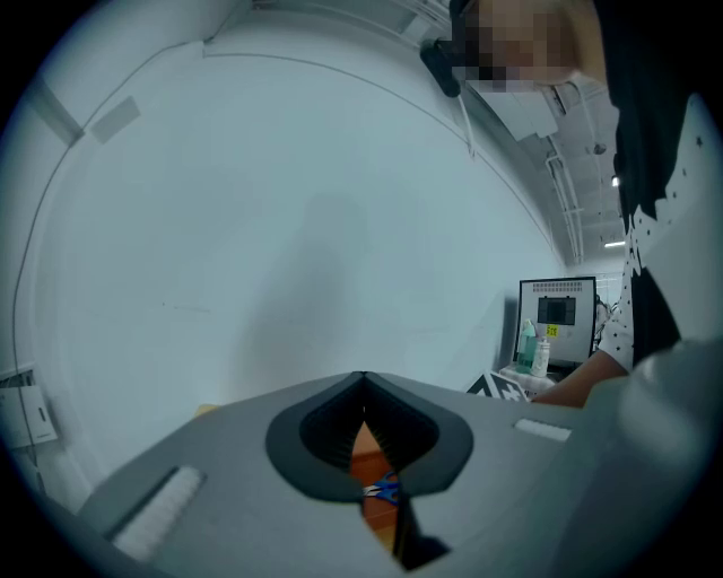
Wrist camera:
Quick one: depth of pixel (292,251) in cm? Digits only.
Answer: 41.4
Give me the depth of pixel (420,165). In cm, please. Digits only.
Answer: 61.9
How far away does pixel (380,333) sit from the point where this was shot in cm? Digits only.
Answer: 50.2
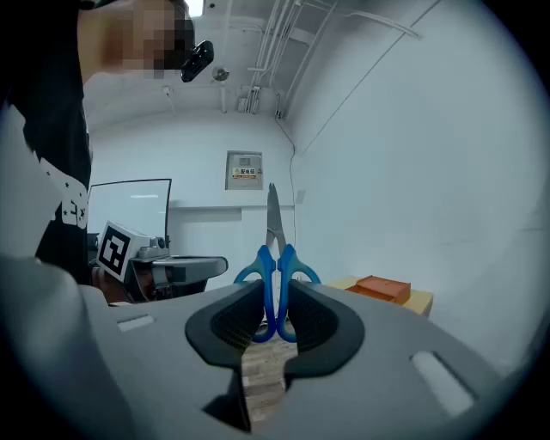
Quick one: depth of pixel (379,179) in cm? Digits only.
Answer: 65.7
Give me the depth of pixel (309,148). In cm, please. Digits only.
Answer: 141.2
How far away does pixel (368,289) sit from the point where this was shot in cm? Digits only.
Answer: 50.5
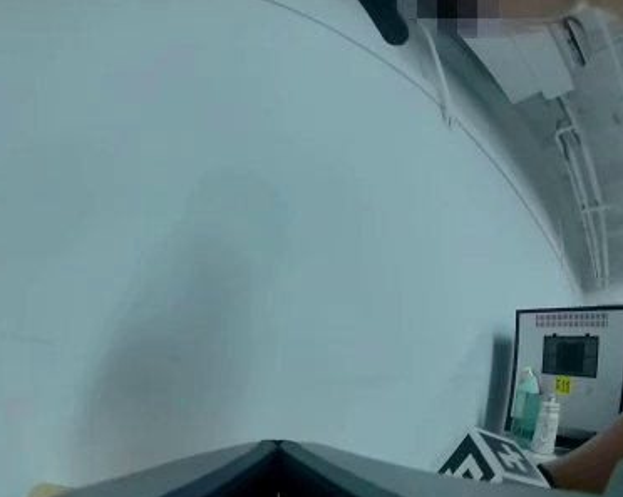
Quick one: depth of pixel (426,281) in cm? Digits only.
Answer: 71.0
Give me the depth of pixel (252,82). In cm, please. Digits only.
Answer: 58.6
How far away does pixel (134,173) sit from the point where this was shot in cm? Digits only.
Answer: 39.2
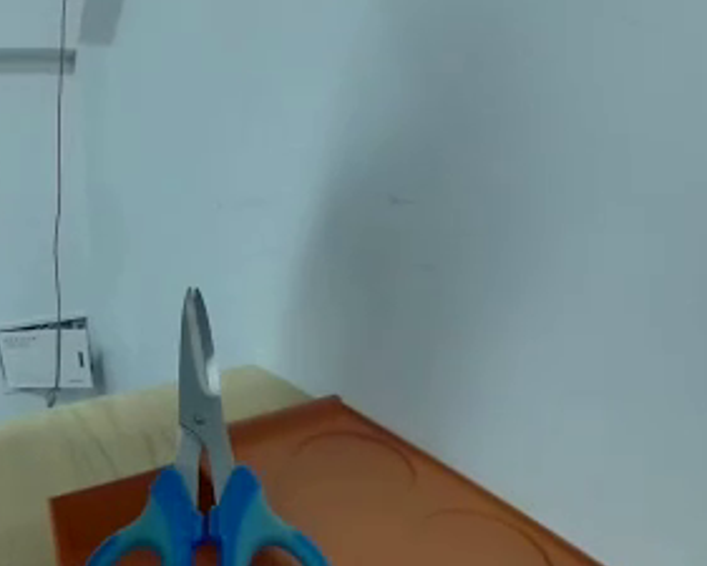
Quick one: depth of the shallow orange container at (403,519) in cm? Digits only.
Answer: 19.9
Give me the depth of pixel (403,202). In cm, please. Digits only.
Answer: 39.7
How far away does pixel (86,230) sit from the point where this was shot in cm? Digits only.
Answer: 100.3
